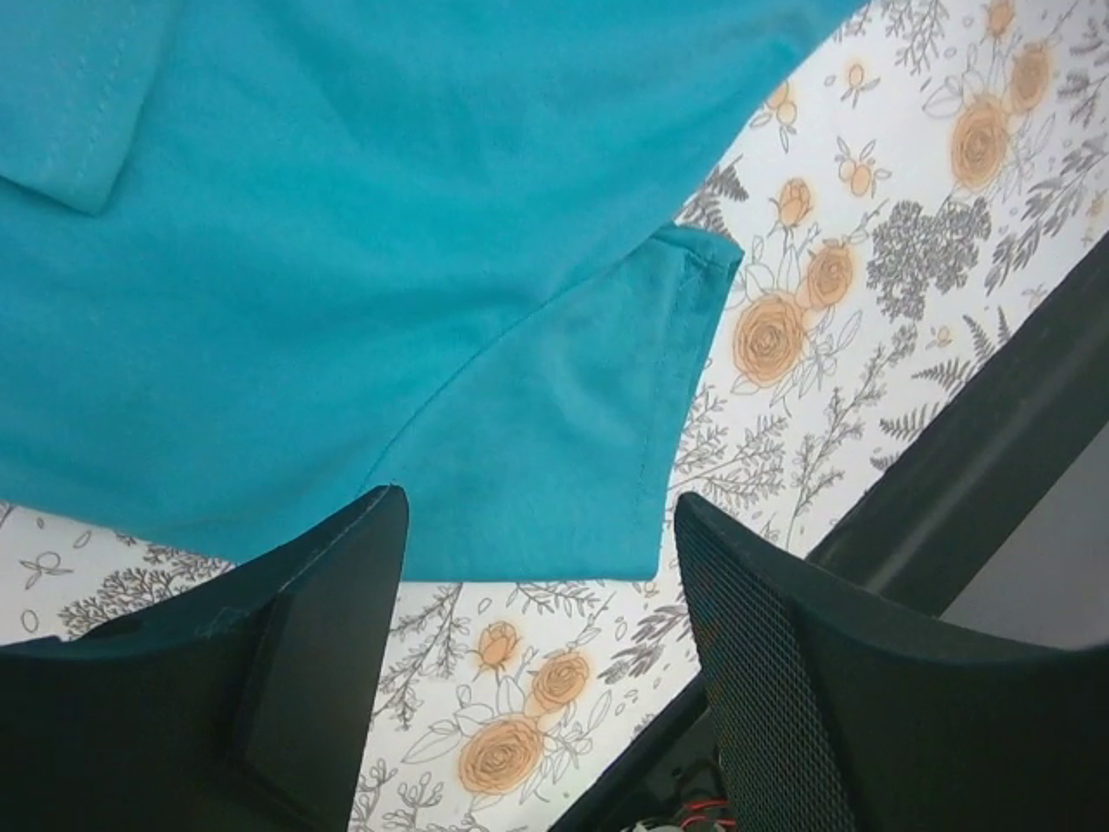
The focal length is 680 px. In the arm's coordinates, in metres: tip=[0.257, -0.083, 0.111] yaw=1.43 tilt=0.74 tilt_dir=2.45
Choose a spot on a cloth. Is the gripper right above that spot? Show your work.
Cloth: at (314, 221)
Spot straight below the gripper: (418, 409)
Error right in the image ≈ -0.030 m
Error up in the image ≈ 0.061 m
Image right, in the arm's axes = (cos(yaw), sin(yaw)) = (cos(1.43), sin(1.43)) = (0.140, 0.990)
Image up, in the arm's axes = (-sin(yaw), cos(yaw)) = (-0.990, 0.140)
Move = error right * image right + error up * image up = -0.030 * (0.140, 0.990) + 0.061 * (-0.990, 0.140) = (-0.065, -0.021) m
Goal = tip + move = (0.257, -0.083) + (-0.065, -0.021) = (0.192, -0.104) m
Length of the move = sqrt((-0.065)^2 + (-0.021)^2) = 0.068 m
Lined up (within 0.02 m)? 0.068 >= 0.02, so no
